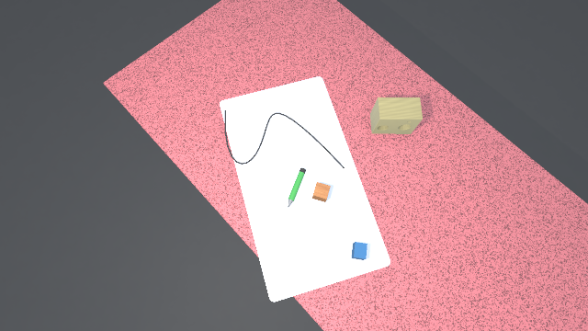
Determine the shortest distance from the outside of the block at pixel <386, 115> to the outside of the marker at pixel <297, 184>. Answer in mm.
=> 243
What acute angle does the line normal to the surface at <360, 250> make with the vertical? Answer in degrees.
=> 0
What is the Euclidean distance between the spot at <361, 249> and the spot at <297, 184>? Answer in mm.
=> 256
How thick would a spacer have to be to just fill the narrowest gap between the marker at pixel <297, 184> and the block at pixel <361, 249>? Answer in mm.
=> 204
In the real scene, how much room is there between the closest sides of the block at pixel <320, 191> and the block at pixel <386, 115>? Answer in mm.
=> 229
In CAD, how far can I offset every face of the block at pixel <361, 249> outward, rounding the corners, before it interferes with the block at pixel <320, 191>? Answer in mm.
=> 139
